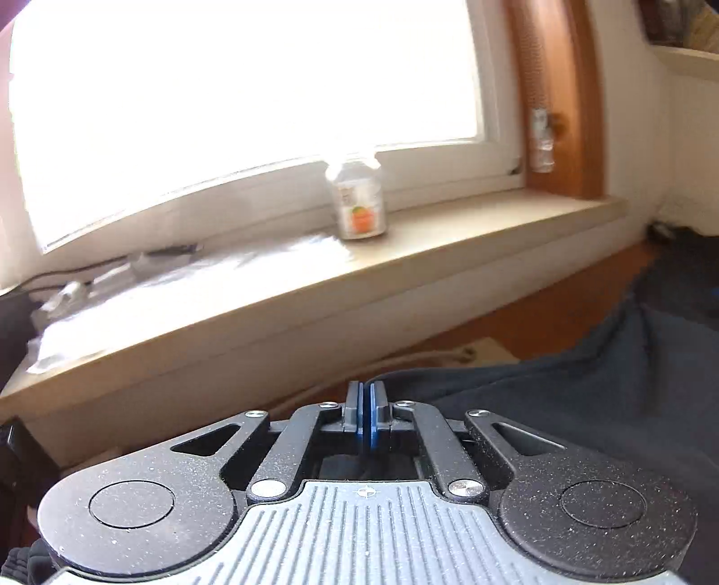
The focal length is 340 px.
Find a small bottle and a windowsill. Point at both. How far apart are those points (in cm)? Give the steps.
Small bottle: at (353, 175), depth ≈ 26.9 cm
Windowsill: at (428, 244), depth ≈ 26.4 cm
Difference across the image ≈ 8.5 cm
Depth difference = 26.9 - 26.4 = 0.5 cm
Straight-line distance = √(difference across the image² + depth difference²) = √(8.5² + 0.5²) = 8.5 cm
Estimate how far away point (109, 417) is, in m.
0.192
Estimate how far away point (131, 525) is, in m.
0.040
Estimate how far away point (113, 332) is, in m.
0.183
